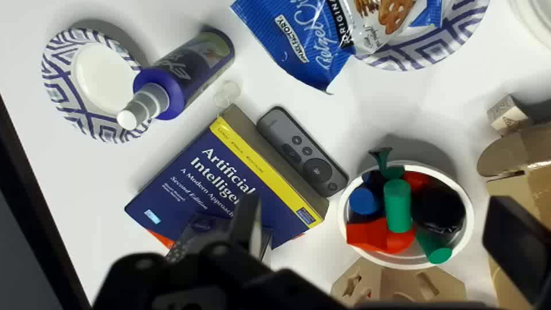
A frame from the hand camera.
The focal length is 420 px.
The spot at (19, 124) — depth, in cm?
Depth: 65.0 centimeters.
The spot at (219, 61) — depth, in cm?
Depth: 44.8 centimeters.
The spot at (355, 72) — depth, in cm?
Depth: 46.6 centimeters.
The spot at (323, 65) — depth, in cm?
Depth: 40.1 centimeters.
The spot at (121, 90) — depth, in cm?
Depth: 56.3 centimeters.
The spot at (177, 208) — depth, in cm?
Depth: 59.2 centimeters.
